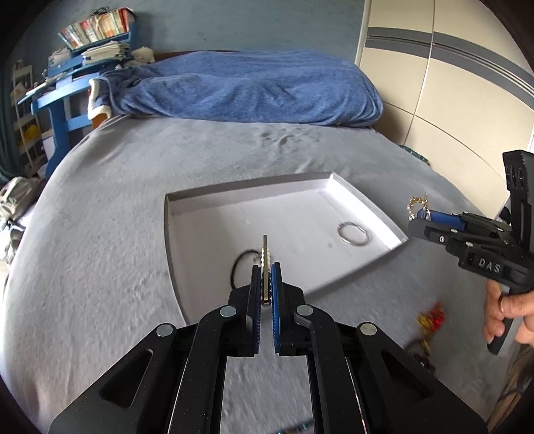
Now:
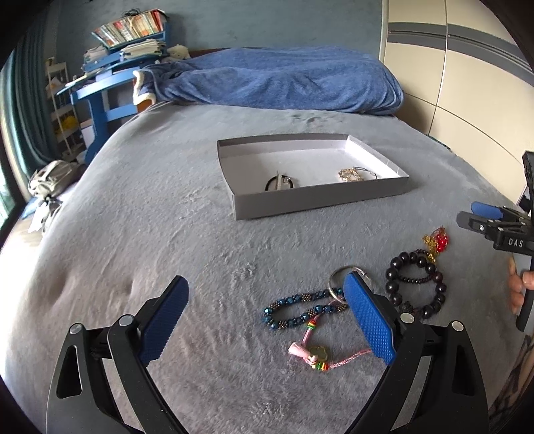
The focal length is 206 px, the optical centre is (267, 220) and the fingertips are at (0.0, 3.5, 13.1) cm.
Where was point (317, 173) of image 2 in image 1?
[296, 237]
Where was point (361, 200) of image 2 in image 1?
[351, 281]
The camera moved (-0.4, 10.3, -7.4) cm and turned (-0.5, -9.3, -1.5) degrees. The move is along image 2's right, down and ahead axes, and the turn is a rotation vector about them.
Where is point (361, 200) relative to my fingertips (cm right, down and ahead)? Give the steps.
In image 1: (351, 281)
Lens distortion: too large to triangulate
Estimated depth ~ 27.8 cm
Right of the camera ~ 13.7 cm
Down from the camera ~ -3.0 cm
Offset = (right, down, depth) - fingertips = (13.7, -3.0, 27.8) - (0.0, 3.5, 13.1) = (13.7, -6.5, 14.7) cm
Is that point where the fingertips would close? no
